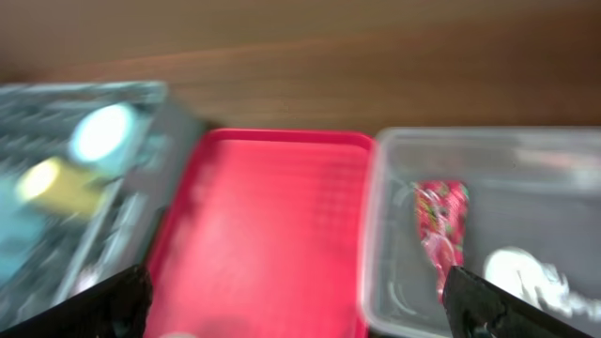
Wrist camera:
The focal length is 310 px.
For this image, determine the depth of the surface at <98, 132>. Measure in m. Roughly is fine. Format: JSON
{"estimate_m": 0.44}
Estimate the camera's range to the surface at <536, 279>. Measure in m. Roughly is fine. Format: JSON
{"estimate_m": 0.27}
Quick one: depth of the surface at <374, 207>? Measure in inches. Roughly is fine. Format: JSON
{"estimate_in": 11}
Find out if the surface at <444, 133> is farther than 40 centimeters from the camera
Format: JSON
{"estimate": false}
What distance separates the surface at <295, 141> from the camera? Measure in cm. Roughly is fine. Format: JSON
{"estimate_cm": 45}
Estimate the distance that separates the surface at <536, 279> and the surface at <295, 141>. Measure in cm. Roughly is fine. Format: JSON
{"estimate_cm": 32}
